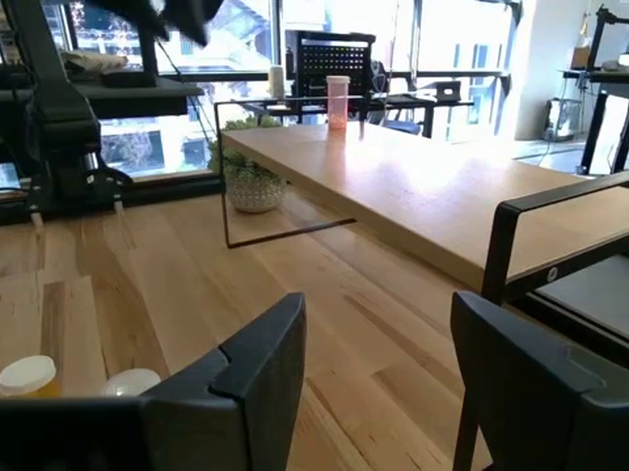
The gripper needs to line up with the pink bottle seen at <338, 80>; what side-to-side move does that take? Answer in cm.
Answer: 1.8 cm left.
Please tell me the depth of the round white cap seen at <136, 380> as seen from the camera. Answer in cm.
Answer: Roughly 24.2 cm.
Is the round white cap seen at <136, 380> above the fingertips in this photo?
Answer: No.
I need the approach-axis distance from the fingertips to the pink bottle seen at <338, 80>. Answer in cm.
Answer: Roughly 43.3 cm.
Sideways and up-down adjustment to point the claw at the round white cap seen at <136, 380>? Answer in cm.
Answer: 13.0 cm left; 10.7 cm down.
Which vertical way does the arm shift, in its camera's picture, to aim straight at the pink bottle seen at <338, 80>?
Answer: Up.
